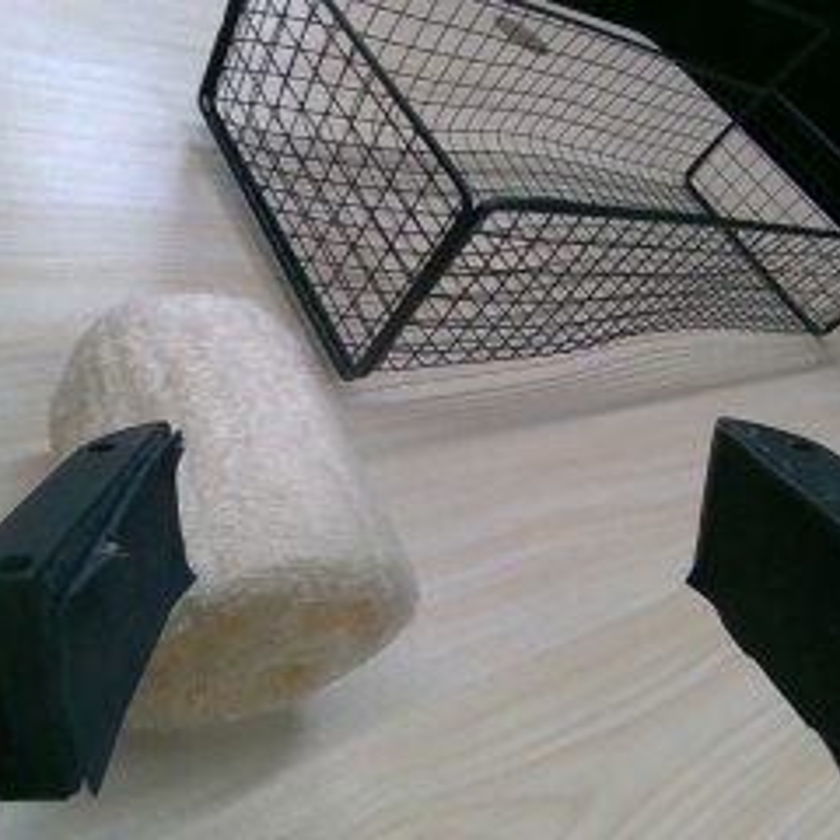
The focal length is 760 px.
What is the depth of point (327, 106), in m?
0.355
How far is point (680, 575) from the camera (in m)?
0.271
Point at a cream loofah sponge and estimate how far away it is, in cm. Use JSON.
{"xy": [299, 603], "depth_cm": 13.0}
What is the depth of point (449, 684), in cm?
20.2
